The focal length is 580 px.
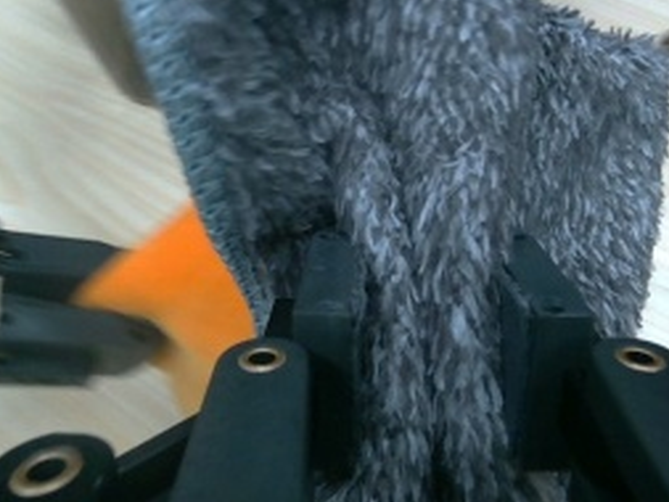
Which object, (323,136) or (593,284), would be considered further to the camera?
(593,284)

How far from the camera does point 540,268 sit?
83 mm

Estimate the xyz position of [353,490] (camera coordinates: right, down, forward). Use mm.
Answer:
(3, 33, 79)

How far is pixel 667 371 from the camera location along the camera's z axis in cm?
6.5

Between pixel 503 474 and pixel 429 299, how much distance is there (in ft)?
0.086

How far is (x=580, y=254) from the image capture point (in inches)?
4.34

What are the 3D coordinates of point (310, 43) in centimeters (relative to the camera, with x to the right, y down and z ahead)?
(-0.4, -3.3, 9.0)

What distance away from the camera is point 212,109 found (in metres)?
0.083

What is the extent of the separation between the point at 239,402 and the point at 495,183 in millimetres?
50

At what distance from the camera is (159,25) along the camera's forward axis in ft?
0.259

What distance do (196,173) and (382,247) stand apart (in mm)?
30

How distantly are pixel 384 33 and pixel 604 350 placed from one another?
0.057 m

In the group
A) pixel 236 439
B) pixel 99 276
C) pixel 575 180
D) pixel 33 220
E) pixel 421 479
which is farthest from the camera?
pixel 33 220

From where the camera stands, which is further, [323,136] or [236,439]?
[323,136]

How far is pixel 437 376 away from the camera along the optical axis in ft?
0.274

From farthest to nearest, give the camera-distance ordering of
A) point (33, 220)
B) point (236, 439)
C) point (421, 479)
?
point (33, 220) > point (421, 479) > point (236, 439)

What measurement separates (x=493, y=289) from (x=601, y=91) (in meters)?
0.051

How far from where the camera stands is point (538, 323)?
0.072m

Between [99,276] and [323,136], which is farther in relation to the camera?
[99,276]

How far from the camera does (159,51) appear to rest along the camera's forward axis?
8.0cm

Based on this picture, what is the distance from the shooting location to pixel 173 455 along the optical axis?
7.0 cm

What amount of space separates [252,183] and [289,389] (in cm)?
3.6

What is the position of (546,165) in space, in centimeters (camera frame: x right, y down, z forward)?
(4.0, -1.6, 10.6)
